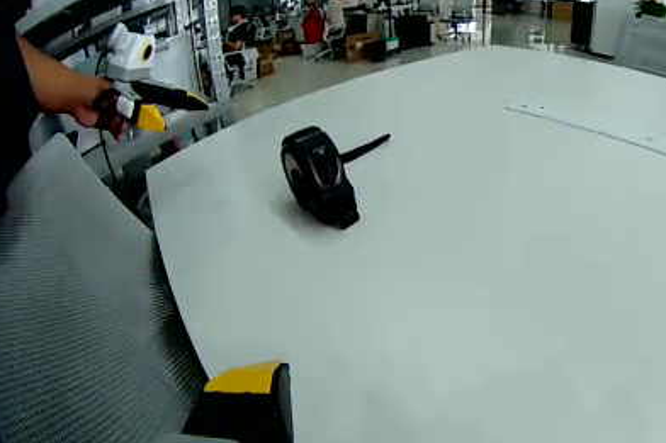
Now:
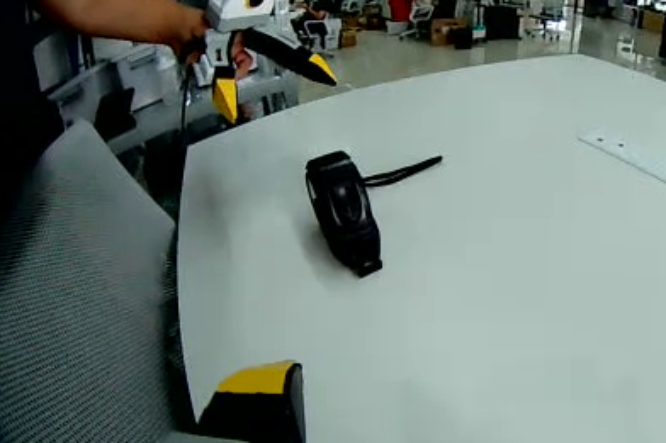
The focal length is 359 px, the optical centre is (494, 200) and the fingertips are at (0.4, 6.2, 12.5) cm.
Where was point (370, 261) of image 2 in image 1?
[350, 213]
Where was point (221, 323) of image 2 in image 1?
[217, 294]
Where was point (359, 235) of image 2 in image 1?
[337, 192]
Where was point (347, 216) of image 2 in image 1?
[327, 174]
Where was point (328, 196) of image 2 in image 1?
[308, 160]
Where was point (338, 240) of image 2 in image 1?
[318, 200]
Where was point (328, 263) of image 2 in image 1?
[309, 225]
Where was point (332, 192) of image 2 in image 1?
[311, 155]
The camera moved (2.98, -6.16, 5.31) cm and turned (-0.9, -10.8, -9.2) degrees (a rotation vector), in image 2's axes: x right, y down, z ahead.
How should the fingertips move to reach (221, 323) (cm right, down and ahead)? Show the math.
In image 1: (217, 294)
Lens distortion: too large to triangulate
Depth by eye ~ 22.7 cm
Right of the camera ~ -23.2 cm
Down from the camera ~ 10.4 cm
Offset = (right, down, depth) - fingertips = (-23.2, 10.4, 22.7) - (0.4, 6.2, 12.5) = (-23.6, 4.2, 10.2) cm
Between the fingers? no
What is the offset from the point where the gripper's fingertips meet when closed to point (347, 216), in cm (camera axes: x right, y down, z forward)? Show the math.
In image 1: (327, 174)
Lens distortion: too large to triangulate
Depth by eye ~ 27.7 cm
Right of the camera ~ -12.1 cm
Down from the camera ~ 1.3 cm
Offset = (right, down, depth) - fingertips = (-12.1, 1.3, 27.7) - (0.4, 6.2, 12.5) = (-12.5, -4.9, 15.2) cm
Between the fingers? no
